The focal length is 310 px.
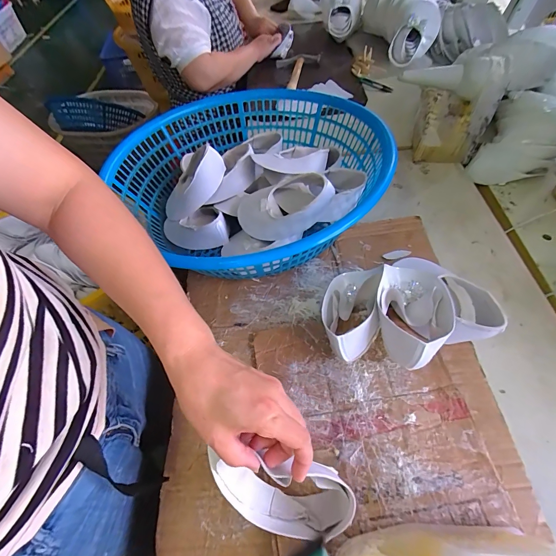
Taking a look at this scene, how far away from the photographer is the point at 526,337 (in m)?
0.484

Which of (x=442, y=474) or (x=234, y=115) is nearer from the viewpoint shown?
(x=442, y=474)

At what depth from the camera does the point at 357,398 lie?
41.9 centimetres

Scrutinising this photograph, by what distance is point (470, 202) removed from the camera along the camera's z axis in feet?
2.034

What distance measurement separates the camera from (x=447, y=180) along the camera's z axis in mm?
684

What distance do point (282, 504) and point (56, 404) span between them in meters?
0.254

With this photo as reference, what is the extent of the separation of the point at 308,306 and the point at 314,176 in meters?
0.210

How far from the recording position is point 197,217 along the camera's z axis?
64.0cm

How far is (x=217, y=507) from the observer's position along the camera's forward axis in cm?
37.8

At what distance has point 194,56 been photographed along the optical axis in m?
0.830

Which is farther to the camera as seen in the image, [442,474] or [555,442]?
[555,442]

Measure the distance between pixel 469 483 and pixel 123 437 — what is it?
39.7cm

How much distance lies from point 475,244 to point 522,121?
29.7cm

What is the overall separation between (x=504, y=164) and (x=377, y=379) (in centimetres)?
56.0

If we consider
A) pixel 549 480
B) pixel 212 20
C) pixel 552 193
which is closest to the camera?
pixel 549 480

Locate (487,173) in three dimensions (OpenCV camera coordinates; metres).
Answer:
(0.455, -0.226, 0.684)

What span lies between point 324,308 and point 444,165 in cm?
50.0

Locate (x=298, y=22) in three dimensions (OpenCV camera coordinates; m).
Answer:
(0.083, -1.034, 1.271)

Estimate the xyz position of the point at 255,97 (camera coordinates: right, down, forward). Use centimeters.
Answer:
(-5.3, -42.2, 73.6)

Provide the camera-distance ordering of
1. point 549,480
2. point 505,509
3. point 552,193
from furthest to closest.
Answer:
point 552,193 > point 549,480 > point 505,509

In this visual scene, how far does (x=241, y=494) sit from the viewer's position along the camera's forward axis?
0.333 meters

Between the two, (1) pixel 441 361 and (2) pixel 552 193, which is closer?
(1) pixel 441 361

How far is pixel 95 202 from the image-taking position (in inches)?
11.30
